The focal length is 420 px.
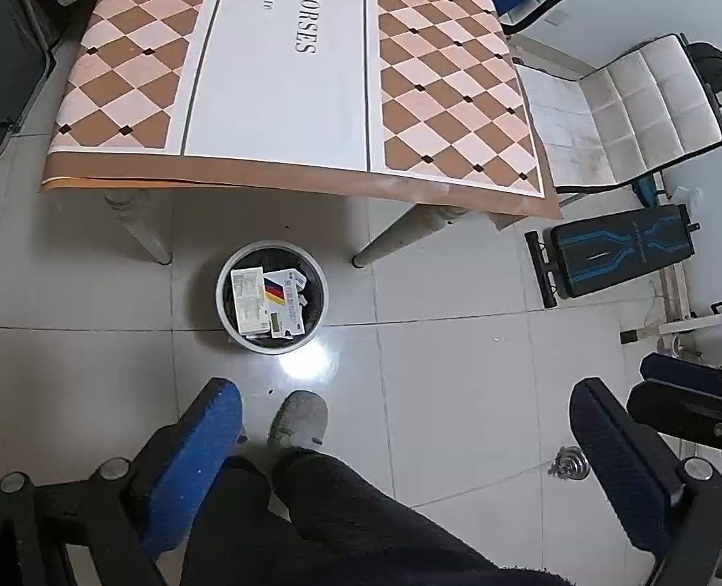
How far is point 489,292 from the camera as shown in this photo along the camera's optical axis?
4.466ft

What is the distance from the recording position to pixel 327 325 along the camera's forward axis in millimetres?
1163

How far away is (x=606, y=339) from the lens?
153.1 cm

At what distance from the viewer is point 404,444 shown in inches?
46.43

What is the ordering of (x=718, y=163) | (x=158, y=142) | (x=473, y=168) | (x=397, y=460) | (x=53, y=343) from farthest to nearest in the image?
(x=718, y=163) > (x=397, y=460) > (x=53, y=343) > (x=473, y=168) > (x=158, y=142)

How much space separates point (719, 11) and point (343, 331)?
217.9 centimetres

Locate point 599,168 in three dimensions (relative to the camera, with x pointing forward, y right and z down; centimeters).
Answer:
(110.6, 73.8, -38.0)

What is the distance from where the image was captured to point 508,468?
4.201ft

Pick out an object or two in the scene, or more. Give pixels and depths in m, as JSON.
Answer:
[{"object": "table", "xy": [325, 5], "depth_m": 0.511}, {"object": "round white trash bin", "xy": [228, 307], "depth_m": 0.912}, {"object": "white chair", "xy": [625, 113], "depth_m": 1.018}, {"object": "workout bench", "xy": [618, 249], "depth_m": 1.420}]

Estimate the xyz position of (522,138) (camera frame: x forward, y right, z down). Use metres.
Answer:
(0.582, 0.248, -0.237)

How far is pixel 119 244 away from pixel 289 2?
80.9 cm

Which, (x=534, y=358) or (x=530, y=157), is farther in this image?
(x=534, y=358)

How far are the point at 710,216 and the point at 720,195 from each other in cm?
12.2

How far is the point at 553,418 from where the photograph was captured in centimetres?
137.6

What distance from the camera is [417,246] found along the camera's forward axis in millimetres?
1292

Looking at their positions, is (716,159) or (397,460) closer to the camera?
(397,460)

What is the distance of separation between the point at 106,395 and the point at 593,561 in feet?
6.373

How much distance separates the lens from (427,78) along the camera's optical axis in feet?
1.778
